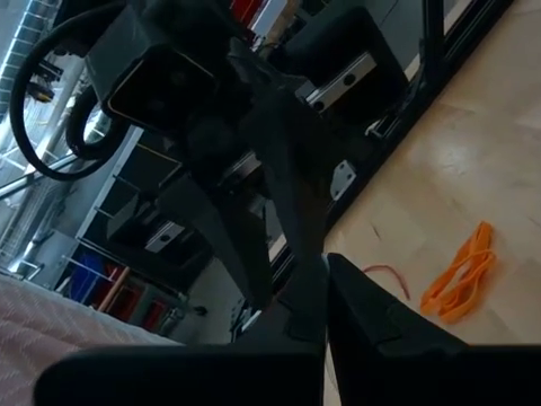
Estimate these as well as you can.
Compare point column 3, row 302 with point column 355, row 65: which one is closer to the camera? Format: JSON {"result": "point column 355, row 65"}
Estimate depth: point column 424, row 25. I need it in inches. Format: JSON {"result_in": 17.9}
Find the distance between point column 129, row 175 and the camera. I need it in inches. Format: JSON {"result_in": 187.3}
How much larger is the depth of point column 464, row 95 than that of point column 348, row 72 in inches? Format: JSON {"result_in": 9.5}
